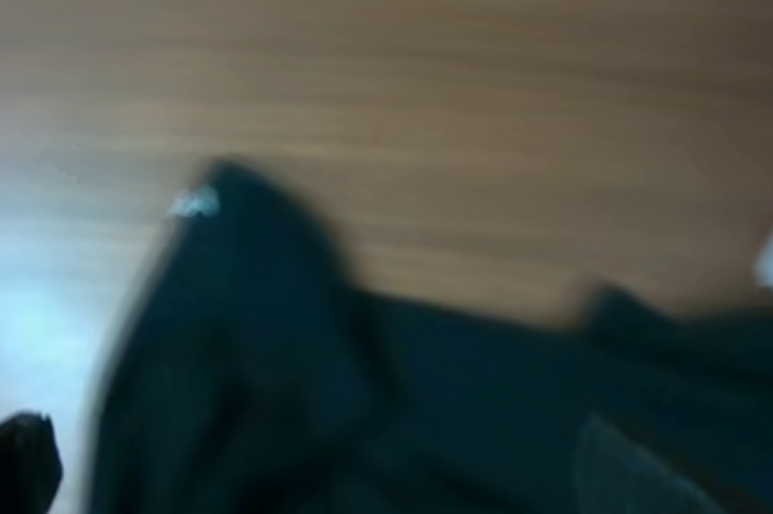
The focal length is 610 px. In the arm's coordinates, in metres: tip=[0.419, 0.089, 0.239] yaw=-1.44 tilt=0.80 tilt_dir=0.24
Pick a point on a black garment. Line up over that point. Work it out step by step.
Black garment: at (345, 423)
Going straight down, the gripper lands at: (370, 451)
Offset right in the image ≈ -0.013 m
Offset up in the image ≈ 0.015 m
Image right, in the arm's axes = (cos(yaw), sin(yaw)) = (cos(-1.44), sin(-1.44)) = (0.130, -0.991)
Image up, in the arm's axes = (-sin(yaw), cos(yaw)) = (0.991, 0.130)
Move = offset right * image right + offset up * image up = -0.013 * (0.130, -0.991) + 0.015 * (0.991, 0.130) = (0.013, 0.015) m
Target = tip + move = (0.419, 0.089) + (0.013, 0.015) = (0.432, 0.104) m
Length of the move = sqrt(0.013^2 + 0.015^2) = 0.01985 m
Lined up before the move (within 0.02 m)? 0.01985 < 0.02, so yes
